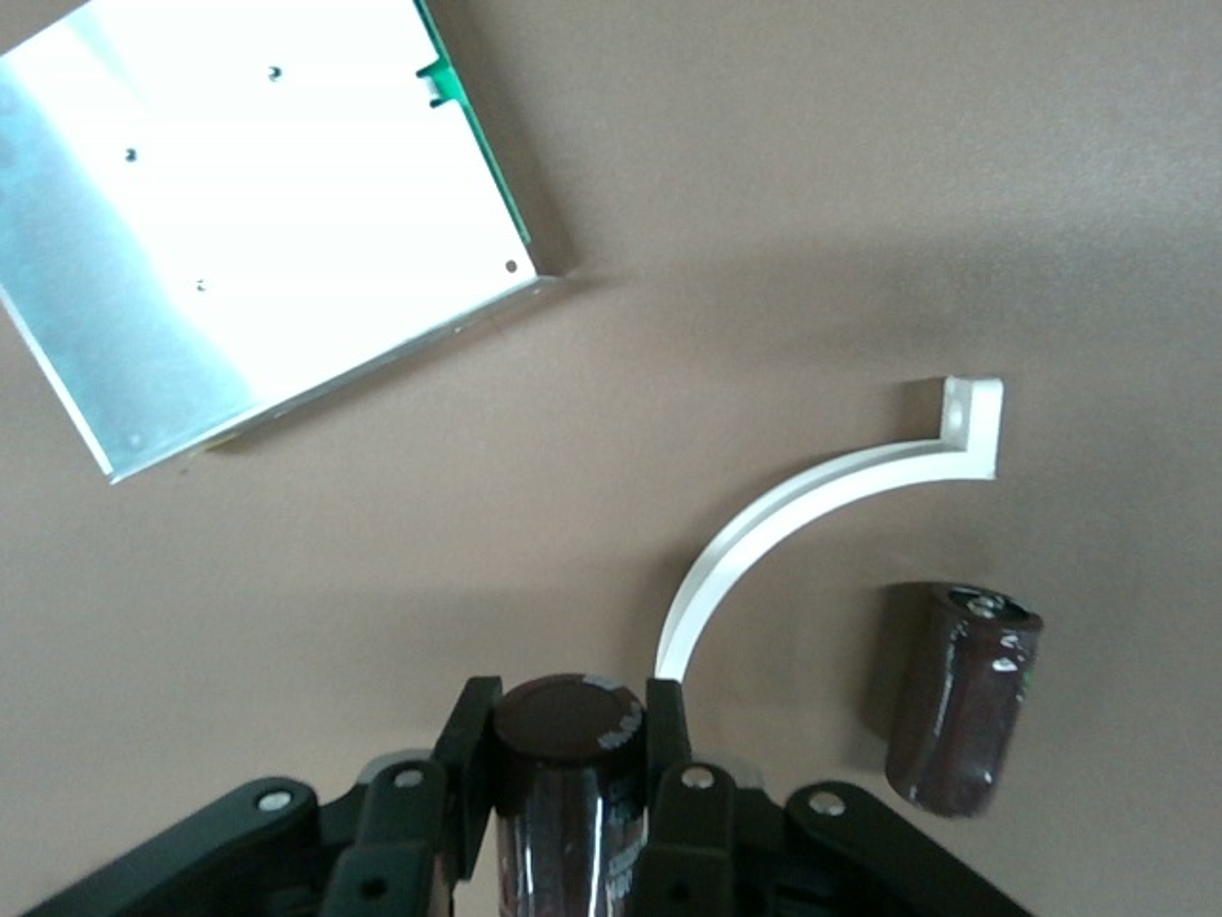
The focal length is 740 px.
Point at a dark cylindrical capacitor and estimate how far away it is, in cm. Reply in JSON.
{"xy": [974, 654], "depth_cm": 20.0}
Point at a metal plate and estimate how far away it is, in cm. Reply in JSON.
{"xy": [249, 209], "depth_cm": 17.7}
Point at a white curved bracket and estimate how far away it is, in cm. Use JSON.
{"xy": [965, 453], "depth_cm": 18.8}
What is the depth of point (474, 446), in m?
0.225
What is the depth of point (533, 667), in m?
0.240
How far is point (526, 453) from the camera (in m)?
0.224
